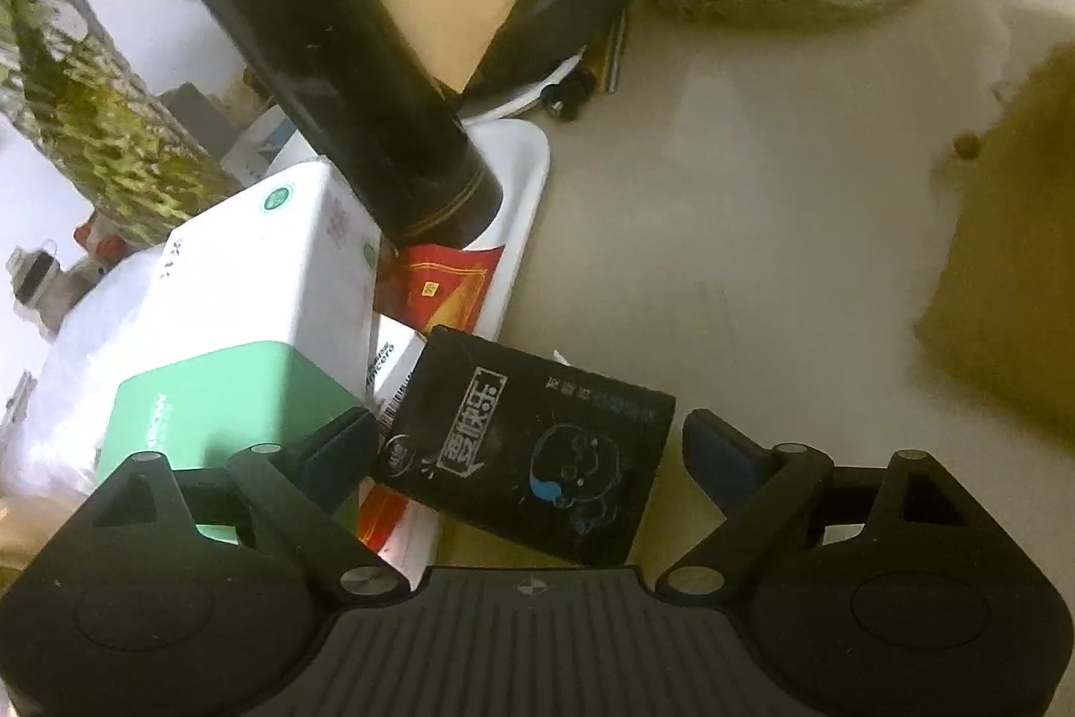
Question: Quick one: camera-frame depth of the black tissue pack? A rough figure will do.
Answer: I'd estimate 0.14 metres.

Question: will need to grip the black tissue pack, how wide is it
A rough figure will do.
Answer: 0.05 metres

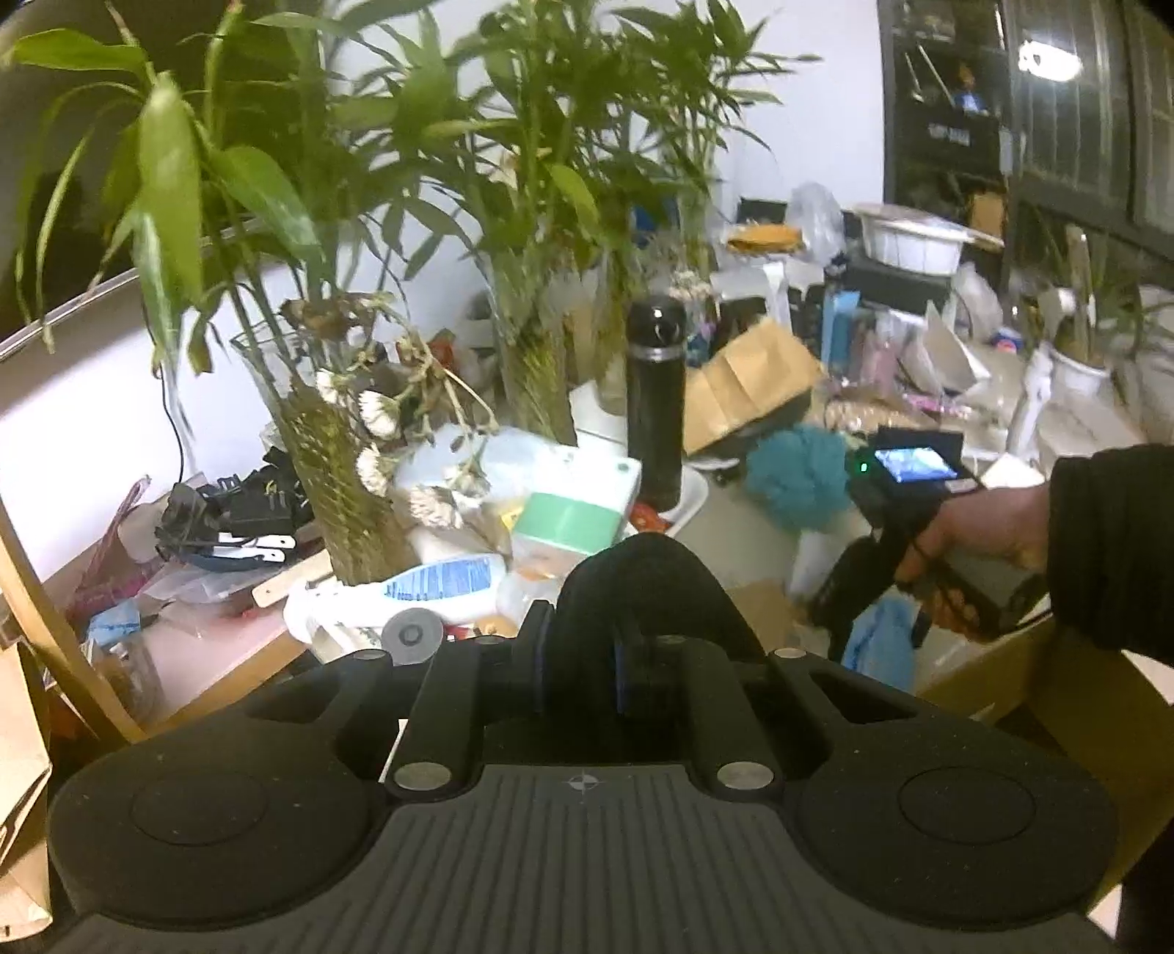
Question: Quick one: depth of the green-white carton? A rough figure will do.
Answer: I'd estimate 0.49 metres.

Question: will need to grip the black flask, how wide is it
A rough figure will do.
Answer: 0.06 metres

